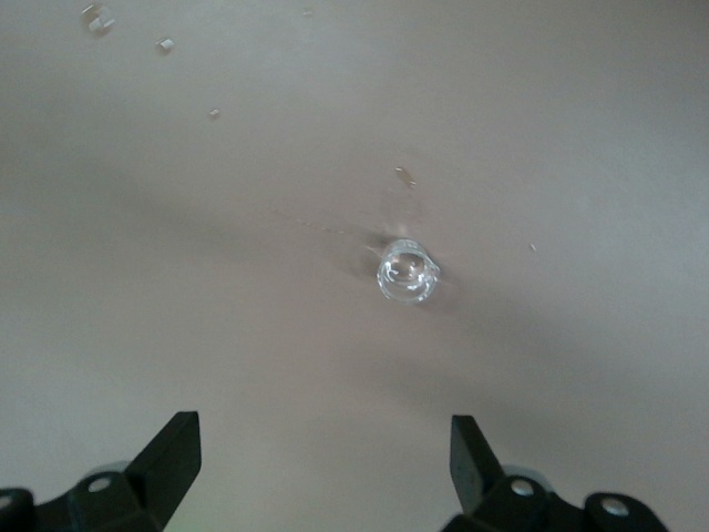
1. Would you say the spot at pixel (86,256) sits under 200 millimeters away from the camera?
Nope
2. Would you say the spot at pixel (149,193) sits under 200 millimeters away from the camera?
Nope
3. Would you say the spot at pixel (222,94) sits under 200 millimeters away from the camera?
Nope
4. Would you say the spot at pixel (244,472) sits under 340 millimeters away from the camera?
Nope
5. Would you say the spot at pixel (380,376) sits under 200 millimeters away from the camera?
Nope
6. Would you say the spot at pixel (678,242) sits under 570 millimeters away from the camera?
Yep
